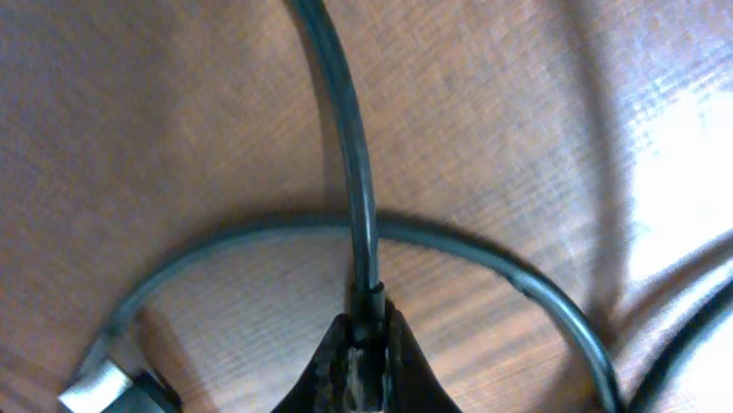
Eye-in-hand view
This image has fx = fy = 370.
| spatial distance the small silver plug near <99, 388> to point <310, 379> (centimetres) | 7.8 |
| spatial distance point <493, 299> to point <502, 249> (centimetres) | 1.4 |
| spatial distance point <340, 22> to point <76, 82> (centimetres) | 6.9 |
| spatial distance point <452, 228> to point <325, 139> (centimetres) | 3.6 |
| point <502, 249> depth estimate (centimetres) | 8.7 |
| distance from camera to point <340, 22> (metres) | 0.077 |
